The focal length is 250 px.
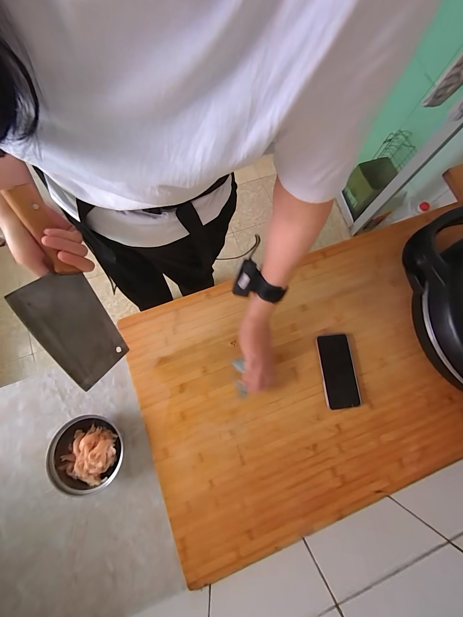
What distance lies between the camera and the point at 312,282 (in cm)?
63.9

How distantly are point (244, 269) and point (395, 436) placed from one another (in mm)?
506

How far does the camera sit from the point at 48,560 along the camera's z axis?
0.48 metres

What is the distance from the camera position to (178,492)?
0.51 m

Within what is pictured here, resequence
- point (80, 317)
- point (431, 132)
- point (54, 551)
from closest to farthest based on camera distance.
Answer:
point (80, 317) → point (54, 551) → point (431, 132)

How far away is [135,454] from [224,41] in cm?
64.1

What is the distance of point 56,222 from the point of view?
1.132 feet

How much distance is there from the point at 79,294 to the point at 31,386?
335 millimetres

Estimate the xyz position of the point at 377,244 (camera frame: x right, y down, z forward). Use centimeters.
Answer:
(40.0, -17.4, 67.9)

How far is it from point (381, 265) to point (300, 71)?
61.6 centimetres

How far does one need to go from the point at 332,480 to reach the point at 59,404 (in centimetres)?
61.7

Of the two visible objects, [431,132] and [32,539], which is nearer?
[32,539]

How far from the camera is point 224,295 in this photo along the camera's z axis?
60.3 cm

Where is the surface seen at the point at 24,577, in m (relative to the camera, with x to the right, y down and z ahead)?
(-0.400, 0.519, 0.480)

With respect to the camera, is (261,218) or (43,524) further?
(261,218)

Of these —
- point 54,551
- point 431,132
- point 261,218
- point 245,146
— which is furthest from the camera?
point 261,218

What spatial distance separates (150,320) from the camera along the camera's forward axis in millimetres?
584

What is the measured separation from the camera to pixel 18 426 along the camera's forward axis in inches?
21.27

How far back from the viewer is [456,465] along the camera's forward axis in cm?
55.7

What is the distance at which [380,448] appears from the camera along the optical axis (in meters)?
0.55

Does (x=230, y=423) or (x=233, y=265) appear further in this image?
(x=233, y=265)

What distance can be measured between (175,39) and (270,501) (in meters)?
0.68

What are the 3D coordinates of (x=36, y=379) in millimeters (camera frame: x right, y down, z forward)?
(-442, 160, 565)
